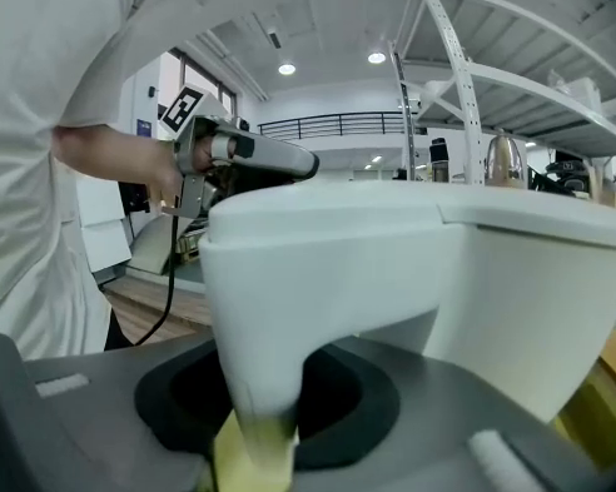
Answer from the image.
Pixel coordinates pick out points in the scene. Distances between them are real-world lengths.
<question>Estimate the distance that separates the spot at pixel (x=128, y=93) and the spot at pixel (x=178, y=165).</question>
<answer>Around 12.3ft.</answer>
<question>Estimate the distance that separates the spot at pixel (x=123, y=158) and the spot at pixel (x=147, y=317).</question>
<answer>Around 5.6ft.</answer>
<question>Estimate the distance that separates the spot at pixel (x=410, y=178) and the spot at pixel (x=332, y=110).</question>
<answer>Around 22.0ft.</answer>
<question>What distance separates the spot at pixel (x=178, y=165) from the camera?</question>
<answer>Around 0.5ft.</answer>
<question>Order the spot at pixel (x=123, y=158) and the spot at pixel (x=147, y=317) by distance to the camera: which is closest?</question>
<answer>The spot at pixel (x=123, y=158).</answer>
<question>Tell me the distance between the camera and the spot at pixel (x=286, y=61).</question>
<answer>Around 14.4ft.</answer>
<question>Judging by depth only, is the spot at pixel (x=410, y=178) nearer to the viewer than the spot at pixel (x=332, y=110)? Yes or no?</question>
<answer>Yes.</answer>
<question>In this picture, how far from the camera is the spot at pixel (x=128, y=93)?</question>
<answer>Around 5.2ft.</answer>
